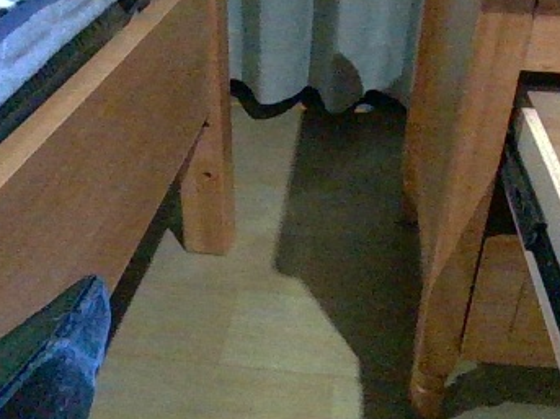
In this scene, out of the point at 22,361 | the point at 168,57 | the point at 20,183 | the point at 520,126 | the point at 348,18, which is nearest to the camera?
the point at 22,361

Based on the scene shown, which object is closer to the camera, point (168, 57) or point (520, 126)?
point (520, 126)

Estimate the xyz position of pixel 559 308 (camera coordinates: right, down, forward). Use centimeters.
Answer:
(14.6, 5.2, 33.8)

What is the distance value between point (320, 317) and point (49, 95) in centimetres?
44.9

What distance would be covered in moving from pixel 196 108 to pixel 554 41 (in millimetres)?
367

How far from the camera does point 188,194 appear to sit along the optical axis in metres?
0.82

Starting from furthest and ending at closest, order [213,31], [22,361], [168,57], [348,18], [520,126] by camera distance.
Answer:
[348,18], [213,31], [168,57], [520,126], [22,361]

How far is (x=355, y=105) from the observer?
3.851 feet

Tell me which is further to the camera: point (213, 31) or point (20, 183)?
point (213, 31)

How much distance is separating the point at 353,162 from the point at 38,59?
0.70 m

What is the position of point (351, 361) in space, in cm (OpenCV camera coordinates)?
(7.9, 16.6, 72.4)

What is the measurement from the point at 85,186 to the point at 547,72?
0.33m

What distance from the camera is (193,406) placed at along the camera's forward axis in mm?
678

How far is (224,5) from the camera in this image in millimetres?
733

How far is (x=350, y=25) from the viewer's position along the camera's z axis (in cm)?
100.7

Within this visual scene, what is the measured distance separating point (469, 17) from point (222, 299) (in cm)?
47.0

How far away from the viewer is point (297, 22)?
1012 mm

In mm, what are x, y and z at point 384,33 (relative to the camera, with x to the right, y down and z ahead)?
(167, -282, 1019)

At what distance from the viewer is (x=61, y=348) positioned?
87mm

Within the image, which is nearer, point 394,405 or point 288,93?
point 394,405

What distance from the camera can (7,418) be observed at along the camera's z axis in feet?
0.25

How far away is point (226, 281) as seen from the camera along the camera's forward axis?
0.82m

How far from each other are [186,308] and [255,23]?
19.01 inches
